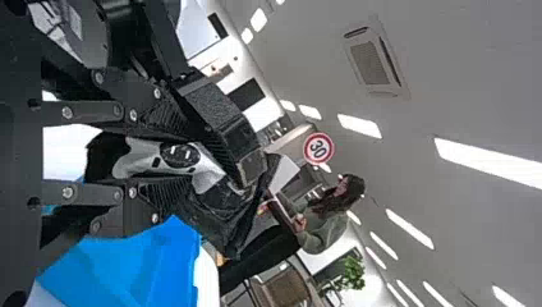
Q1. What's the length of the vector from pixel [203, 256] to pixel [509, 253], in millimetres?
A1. It comes to 3659 millimetres.

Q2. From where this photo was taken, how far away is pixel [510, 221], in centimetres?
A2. The depth is 274.9 centimetres.

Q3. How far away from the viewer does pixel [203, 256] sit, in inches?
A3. I'd say 28.3 inches.

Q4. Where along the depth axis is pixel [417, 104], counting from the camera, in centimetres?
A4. About 296.0 centimetres.

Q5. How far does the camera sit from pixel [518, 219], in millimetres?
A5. Pixel [518, 219] sits about 2645 millimetres away.

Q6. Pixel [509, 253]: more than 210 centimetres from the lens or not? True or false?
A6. true

